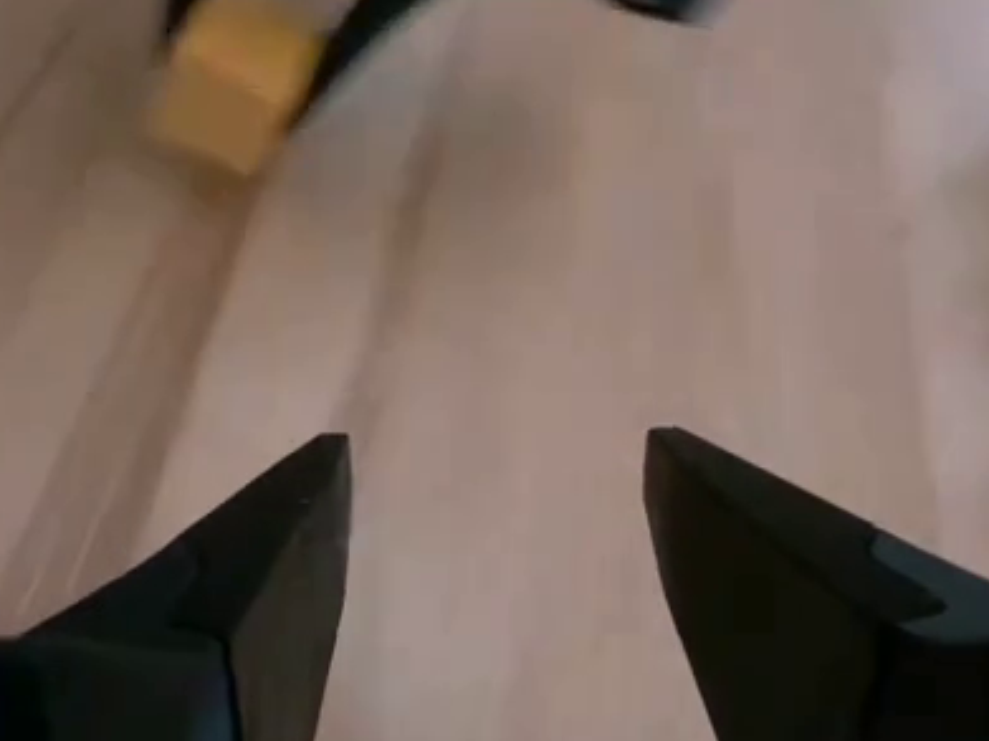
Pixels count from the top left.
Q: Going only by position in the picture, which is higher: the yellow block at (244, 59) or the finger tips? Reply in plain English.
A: In the picture, the yellow block at (244, 59) appears higher than the finger tips.
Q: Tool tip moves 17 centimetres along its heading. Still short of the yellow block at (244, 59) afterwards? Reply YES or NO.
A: NO
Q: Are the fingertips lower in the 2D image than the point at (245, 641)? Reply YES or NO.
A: NO.
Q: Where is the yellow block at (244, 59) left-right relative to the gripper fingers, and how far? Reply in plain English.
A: About 5.2 centimetres to the left.
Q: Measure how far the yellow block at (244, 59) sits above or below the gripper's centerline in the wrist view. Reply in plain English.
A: I'd say 4.7 centimetres up.
